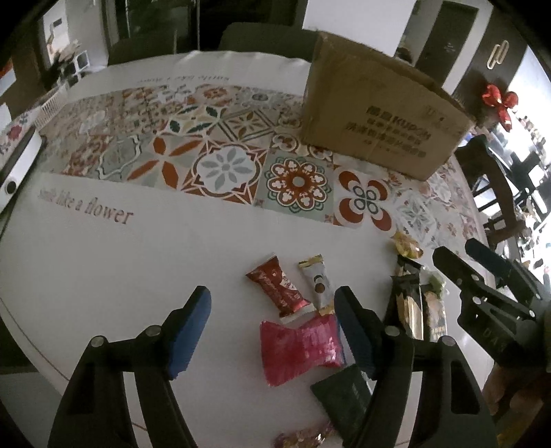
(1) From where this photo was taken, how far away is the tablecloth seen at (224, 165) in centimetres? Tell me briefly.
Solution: About 24.7 cm from the camera.
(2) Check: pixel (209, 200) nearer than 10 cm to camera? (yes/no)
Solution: No
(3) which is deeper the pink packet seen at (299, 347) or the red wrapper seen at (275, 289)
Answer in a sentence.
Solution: The red wrapper is more distant.
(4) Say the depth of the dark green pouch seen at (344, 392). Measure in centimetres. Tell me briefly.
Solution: 14.3 cm from the camera.
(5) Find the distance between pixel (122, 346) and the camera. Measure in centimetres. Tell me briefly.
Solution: About 6.1 cm.
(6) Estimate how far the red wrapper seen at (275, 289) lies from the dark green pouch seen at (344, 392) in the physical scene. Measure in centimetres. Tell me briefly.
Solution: About 11.7 cm apart.
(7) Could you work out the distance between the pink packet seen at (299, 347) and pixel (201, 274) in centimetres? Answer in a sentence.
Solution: It comes to 10.8 cm.
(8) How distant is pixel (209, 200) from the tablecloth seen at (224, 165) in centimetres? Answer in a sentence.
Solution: That's roughly 5.4 cm.
